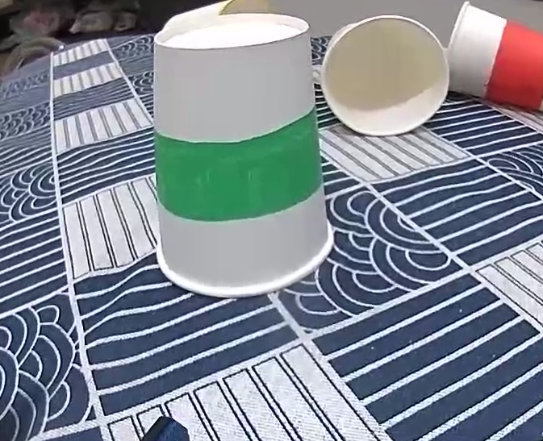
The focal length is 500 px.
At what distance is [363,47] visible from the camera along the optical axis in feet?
0.897

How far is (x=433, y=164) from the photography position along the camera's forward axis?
10.29 inches

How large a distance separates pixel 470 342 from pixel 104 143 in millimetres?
266

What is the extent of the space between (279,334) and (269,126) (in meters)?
0.070

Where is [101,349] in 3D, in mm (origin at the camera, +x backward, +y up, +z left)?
(-169, -44, 64)

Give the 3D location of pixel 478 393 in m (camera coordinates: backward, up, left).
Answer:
(-0.137, -0.054, -0.063)

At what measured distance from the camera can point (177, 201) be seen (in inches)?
6.88

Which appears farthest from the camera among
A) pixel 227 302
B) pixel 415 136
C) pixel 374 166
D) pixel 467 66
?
pixel 467 66

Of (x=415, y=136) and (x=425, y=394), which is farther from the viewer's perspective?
(x=415, y=136)

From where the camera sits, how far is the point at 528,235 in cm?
20.1

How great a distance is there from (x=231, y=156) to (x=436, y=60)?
0.174 metres

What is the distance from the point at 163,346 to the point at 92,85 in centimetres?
35.7

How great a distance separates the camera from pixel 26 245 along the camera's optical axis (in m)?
0.232

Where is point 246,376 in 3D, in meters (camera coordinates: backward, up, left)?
(-0.154, -0.049, 0.009)

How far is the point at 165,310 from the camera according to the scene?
0.183 meters

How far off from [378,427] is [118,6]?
110.3cm

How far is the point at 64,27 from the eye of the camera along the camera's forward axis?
106.8 cm

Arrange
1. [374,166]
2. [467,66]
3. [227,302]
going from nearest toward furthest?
[227,302], [374,166], [467,66]

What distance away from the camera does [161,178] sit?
0.179m

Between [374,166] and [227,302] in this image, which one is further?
[374,166]

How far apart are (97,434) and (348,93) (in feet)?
0.747

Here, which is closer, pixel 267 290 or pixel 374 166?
pixel 267 290

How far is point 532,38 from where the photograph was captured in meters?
0.298
